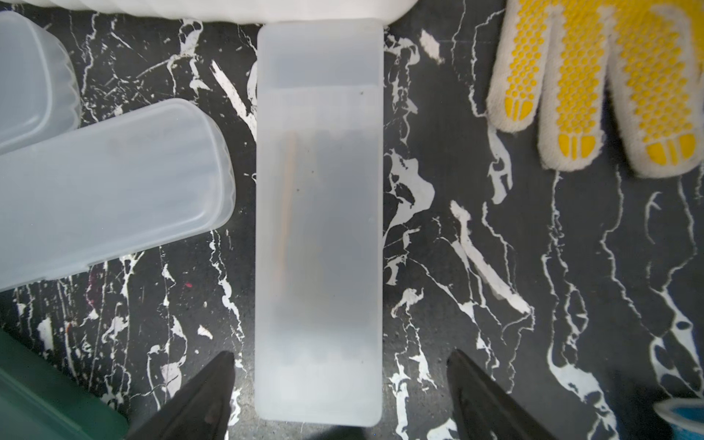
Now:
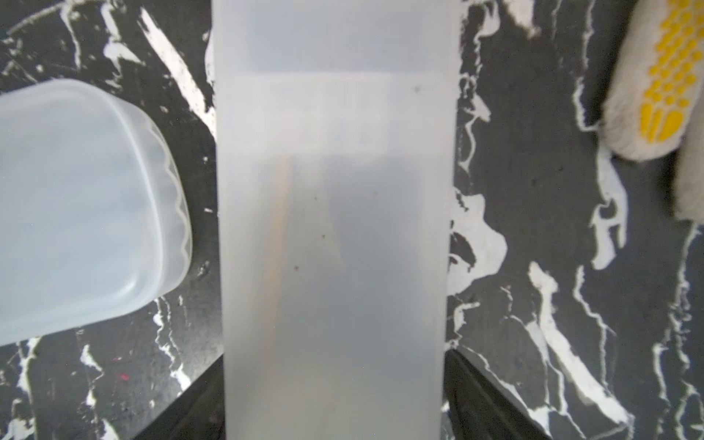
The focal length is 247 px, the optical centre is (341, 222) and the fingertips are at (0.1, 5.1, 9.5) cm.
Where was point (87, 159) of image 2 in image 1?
[182, 142]
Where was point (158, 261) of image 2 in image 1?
[219, 200]
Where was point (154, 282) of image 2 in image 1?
[215, 212]
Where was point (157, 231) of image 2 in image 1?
[220, 182]
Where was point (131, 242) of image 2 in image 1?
[203, 189]
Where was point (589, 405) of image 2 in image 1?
[500, 300]
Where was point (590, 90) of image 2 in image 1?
[478, 92]
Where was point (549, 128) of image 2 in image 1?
[455, 116]
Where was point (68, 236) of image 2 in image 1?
[166, 187]
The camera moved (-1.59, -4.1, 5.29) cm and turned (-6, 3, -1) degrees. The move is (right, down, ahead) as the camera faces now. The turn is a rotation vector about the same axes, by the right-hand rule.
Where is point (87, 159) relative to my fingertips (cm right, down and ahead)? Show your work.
Match in image 1: (182, 142)
Lens distortion: small
Corrected for the turn = (182, 142) rotated by (6, -3, 1) degrees = (157, 105)
Parallax in x = 157 - 87 = 70 px
Pixels from centre = 157 - 341 = -184 px
Depth = (focal length * move right - pixels from centre * move ahead) / parallax = (247 * (-1.59) - (-184) * 5.29) / 70 = (-392.73 - (-973.36)) / 70 = 580.63 / 70 = 8.3 cm
Right of the camera = (x - centre x) * depth / focal length = (87 - 341) * 8.3 / 247 = -8.5 cm
Down from the camera = (y - centre y) * depth / focal length = (159 - 222) * 8.3 / 247 = -2.1 cm
Offset = (right, down, depth) - fingertips = (-8.5, -2.1, 8.3) - (0.1, 5.1, 9.5) = (-8.6, -7.2, -1.2) cm
Is that point where the fingertips would close? no
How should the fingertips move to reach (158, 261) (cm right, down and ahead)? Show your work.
Match in image 1: (219, 200)
Lens distortion: small
Corrected for the turn = (219, 200) rotated by (6, -3, 1) degrees = (201, 170)
Parallax in y = 170 - 261 = -91 px
Pixels from centre = 170 - 222 = -52 px
Depth = (focal length * move down - pixels from centre * move ahead) / parallax = (247 * (-4.1) - (-52) * 5.29) / (-91) = (-1012.7 - (-275.08)) / (-91) = -737.62 / (-91) = 8.1 cm
Right of the camera = (x - centre x) * depth / focal length = (158 - 341) * 8.1 / 247 = -6.0 cm
Down from the camera = (y - centre y) * depth / focal length = (261 - 222) * 8.1 / 247 = 1.3 cm
Offset = (right, down, depth) - fingertips = (-6.0, 1.3, 8.1) - (0.1, 5.1, 9.5) = (-6.1, -3.8, -1.4) cm
Is that point where the fingertips would close? no
